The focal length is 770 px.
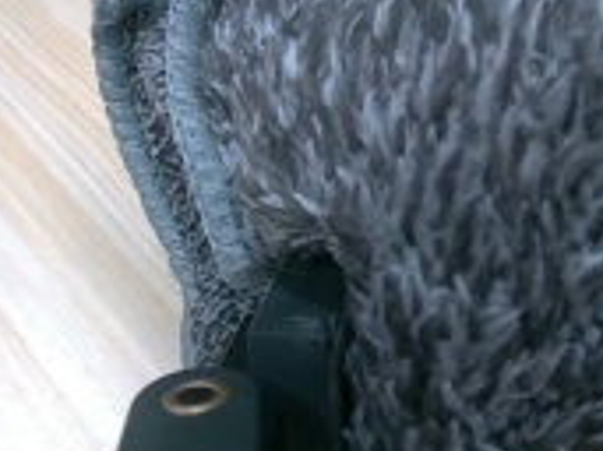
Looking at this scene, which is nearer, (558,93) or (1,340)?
(558,93)

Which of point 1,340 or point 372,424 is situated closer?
point 372,424

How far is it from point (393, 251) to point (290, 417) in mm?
20

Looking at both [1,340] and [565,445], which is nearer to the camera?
[565,445]

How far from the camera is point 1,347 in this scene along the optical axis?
181 mm

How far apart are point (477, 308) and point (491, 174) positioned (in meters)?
0.012

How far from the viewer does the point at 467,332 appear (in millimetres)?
67

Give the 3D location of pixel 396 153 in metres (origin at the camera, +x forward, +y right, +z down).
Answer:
(0.069, 0.009, -0.007)

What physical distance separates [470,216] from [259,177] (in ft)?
0.083

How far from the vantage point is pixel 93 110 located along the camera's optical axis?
0.211m

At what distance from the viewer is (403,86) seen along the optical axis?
0.069 m

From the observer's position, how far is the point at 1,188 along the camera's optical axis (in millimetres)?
206

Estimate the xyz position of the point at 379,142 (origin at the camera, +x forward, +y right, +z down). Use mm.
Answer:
(70, 7, -8)

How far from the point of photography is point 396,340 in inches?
2.78

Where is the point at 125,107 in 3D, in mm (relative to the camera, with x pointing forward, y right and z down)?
(125, -26, -18)

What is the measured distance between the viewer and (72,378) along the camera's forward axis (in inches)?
6.79

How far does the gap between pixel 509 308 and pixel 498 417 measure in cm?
1.1

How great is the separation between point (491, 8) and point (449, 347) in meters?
0.031

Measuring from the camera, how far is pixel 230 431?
68mm

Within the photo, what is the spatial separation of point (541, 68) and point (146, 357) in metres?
0.127

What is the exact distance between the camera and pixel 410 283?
6.9 cm
